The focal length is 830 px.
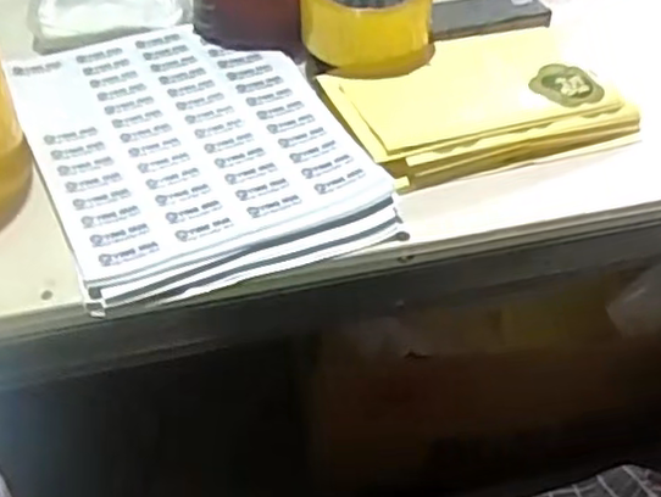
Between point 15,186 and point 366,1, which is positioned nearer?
point 15,186

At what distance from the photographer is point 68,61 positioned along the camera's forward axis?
2.216 ft

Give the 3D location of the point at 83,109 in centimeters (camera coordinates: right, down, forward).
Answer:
(-18.3, -10.4, 62.4)

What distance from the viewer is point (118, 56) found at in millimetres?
684

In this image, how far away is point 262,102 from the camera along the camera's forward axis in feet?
2.066

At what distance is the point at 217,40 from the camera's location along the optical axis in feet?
2.262

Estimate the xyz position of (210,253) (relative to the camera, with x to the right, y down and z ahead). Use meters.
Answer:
(-0.074, 0.003, 0.514)

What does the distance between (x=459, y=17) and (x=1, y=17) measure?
42.5 cm

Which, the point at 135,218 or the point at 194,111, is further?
the point at 194,111

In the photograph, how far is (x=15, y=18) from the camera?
79.1cm

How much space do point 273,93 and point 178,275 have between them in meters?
0.197

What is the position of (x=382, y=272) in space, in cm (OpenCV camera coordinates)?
(3.4, 1.6, 54.8)

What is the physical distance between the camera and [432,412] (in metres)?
0.891

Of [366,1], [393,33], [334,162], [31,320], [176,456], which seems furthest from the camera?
[176,456]

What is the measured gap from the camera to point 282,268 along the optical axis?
52.5cm

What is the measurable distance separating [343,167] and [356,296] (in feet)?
0.289

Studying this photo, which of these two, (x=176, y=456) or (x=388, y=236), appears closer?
(x=388, y=236)

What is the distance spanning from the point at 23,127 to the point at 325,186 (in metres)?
0.217

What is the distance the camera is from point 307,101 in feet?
2.058

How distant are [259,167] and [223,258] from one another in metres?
0.086

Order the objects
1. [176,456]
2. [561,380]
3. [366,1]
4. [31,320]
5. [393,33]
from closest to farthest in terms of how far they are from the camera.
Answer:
[31,320] → [393,33] → [366,1] → [561,380] → [176,456]

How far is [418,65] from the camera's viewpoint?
2.173 feet

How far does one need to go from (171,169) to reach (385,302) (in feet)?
0.565
